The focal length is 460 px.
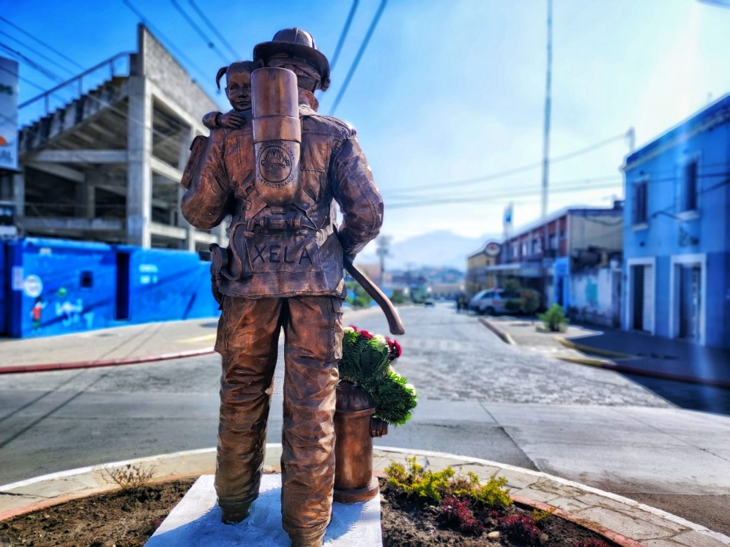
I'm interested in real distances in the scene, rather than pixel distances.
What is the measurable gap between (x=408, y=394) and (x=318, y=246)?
4.21 feet

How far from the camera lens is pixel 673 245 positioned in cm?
1396

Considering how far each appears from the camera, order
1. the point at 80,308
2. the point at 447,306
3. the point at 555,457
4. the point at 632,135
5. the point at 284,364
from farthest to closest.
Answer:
the point at 447,306 → the point at 632,135 → the point at 80,308 → the point at 555,457 → the point at 284,364

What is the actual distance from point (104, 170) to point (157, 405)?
18956 mm

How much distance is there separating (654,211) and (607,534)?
15.5m

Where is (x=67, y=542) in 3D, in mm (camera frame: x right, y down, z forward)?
(-1553, 1405, 2411)

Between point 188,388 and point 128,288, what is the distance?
9.21 m

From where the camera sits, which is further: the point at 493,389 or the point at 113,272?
the point at 113,272

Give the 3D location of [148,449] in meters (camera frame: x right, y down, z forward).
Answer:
(-1.97, 1.60, 4.19)

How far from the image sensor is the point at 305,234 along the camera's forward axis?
2.30 m

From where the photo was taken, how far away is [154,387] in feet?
22.5

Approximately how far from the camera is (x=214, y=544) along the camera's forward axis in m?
2.20

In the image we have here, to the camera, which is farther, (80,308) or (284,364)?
(80,308)

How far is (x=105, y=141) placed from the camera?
20.2 m

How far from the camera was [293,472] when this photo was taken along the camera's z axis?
2177 millimetres

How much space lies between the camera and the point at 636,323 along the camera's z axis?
54.9ft

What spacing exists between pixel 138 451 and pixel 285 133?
11.2ft

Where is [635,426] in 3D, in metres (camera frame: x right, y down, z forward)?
(3.07, 1.74, 5.25)

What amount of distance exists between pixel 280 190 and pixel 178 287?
16332mm

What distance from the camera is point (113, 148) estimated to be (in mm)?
20801

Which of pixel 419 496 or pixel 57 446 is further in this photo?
pixel 57 446

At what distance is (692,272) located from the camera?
530 inches

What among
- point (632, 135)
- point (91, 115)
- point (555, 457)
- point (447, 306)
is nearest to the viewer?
point (555, 457)
